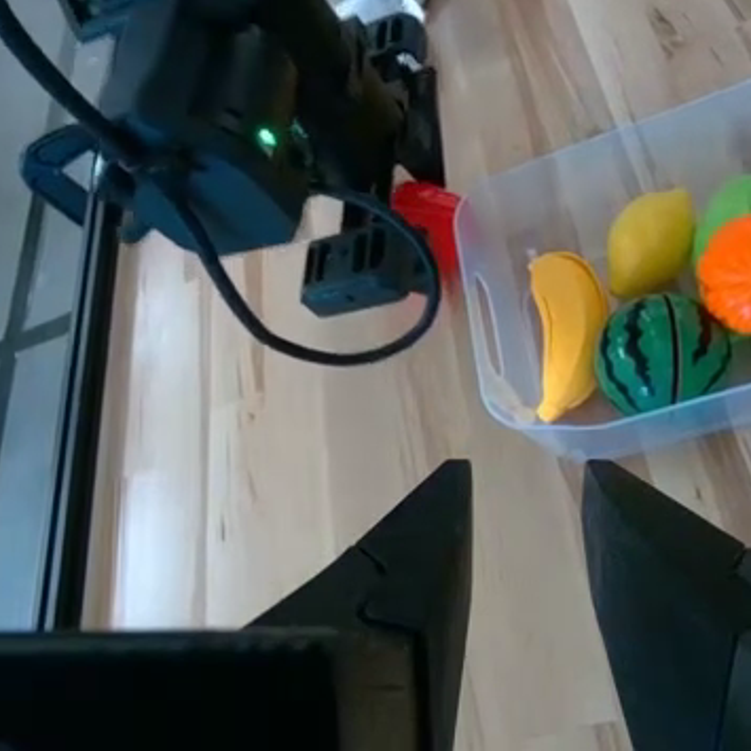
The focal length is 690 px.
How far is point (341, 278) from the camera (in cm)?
32.2
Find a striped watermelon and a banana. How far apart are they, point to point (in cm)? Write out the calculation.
Striped watermelon: pixel (663, 360), depth ≈ 30.6 cm
Banana: pixel (563, 282), depth ≈ 34.5 cm
Difference across the image ≈ 5.6 cm
Depth difference = 34.5 − 30.6 = 3.9 cm
Total distance = √(difference across the image² + depth difference²) = √(5.6² + 3.9²) = 6.8 cm
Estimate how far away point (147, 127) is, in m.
0.21
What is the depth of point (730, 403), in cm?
30.1
